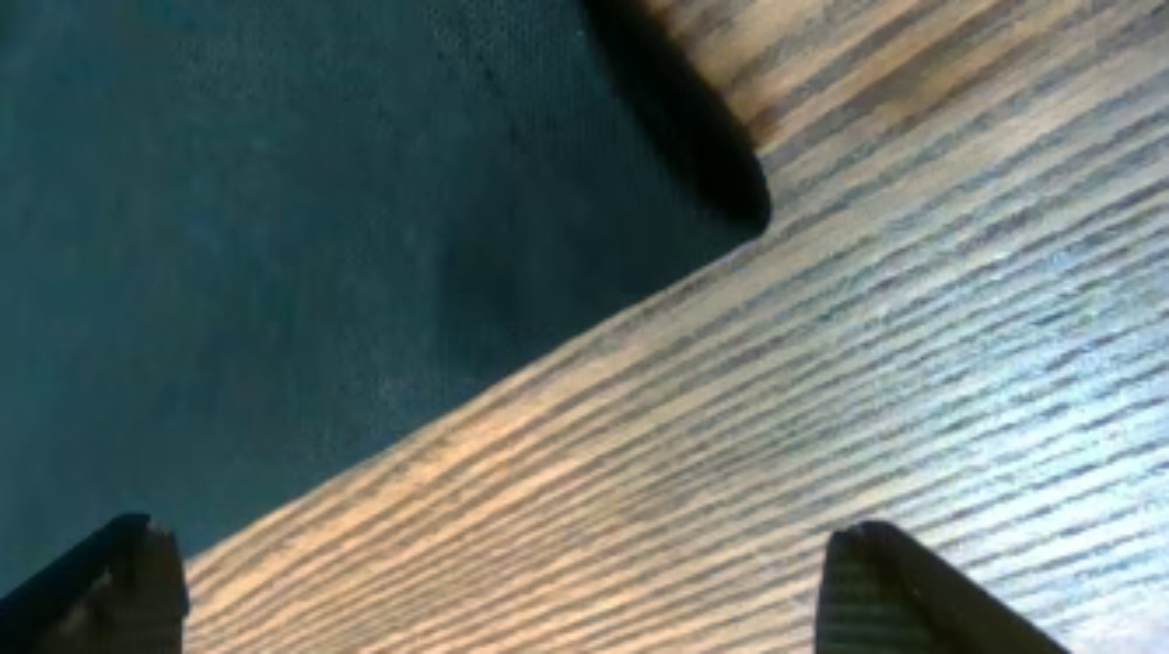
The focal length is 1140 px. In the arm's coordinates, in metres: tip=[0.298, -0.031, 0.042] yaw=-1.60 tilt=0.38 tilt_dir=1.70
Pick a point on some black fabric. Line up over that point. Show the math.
Black fabric: pixel (29, 131)
Where the gripper would land: (654, 272)
Error right in the image ~ -0.094 m
Error up in the image ~ 0.001 m
Image right, in the arm's axes = (cos(yaw), sin(yaw)) = (cos(-1.60), sin(-1.60)) = (-0.029, -1.000)
Image up, in the arm's axes = (-sin(yaw), cos(yaw)) = (1.000, -0.029)
Move = error right * image right + error up * image up = -0.094 * (-0.029, -1.000) + 0.001 * (1.000, -0.029) = (0.004, 0.094) m
Goal = tip + move = (0.298, -0.031) + (0.004, 0.094) = (0.302, 0.063) m
Distance to move = sqrt(0.004**2 + 0.094**2) = 0.094 m
Lined up before moving (within 0.02 m)? 0.094 >= 0.02, so no
